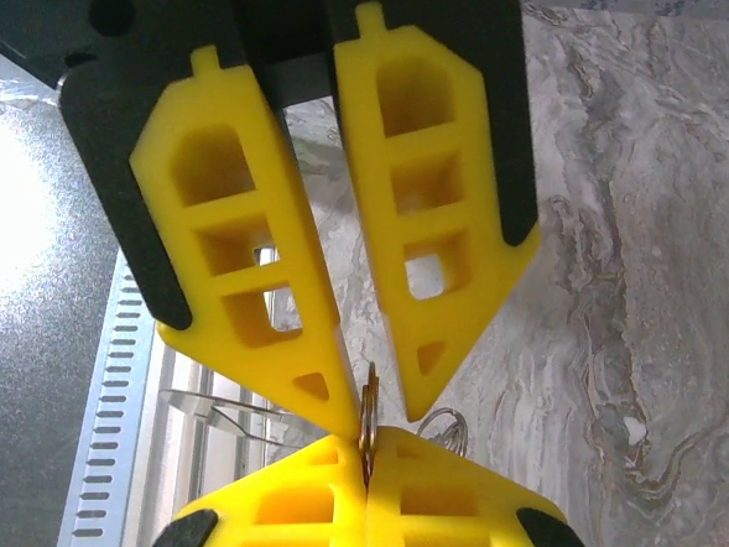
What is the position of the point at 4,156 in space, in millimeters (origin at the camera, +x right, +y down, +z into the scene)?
(-324, -105, 427)

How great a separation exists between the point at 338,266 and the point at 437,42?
0.357 metres

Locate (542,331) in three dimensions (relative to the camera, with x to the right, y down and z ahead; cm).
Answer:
(15.3, 4.9, 41.5)

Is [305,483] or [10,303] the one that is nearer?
[305,483]

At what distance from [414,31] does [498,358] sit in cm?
36.6

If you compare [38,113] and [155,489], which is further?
[38,113]

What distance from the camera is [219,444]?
13.61 inches

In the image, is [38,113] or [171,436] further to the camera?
[38,113]

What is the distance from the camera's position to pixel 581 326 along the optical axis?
42.1 centimetres

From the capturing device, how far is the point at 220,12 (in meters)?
0.064

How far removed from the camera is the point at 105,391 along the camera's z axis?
354 mm

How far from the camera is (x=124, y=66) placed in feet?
0.209

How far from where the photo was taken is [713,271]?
46.3cm

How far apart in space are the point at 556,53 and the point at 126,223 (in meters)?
0.627

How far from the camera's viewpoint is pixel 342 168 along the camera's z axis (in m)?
0.465

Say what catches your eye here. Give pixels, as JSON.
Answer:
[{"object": "keyring", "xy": [365, 402]}]

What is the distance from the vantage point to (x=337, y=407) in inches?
3.09

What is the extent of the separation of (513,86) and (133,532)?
36.3cm
